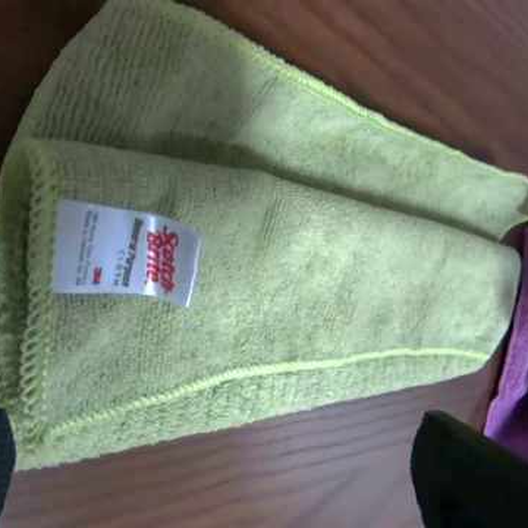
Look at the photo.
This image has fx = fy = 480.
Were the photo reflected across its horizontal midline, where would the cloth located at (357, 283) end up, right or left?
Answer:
Right.
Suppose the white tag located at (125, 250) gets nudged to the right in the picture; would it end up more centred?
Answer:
Yes.
